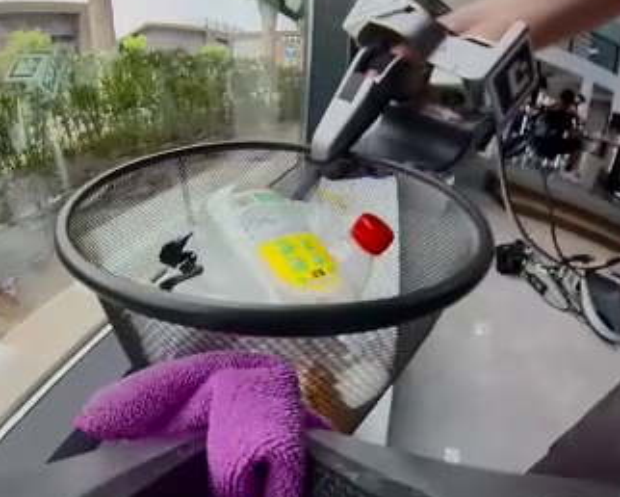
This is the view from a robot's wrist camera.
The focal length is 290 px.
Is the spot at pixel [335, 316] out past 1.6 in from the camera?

yes

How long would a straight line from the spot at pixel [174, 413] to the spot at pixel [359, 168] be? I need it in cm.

It comes to 23.1 cm.

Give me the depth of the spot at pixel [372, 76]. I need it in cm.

The depth is 22.1 cm.

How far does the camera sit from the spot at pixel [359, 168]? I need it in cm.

I'd say 25.5 cm.

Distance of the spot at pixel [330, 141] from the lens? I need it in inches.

The depth is 9.4 in.

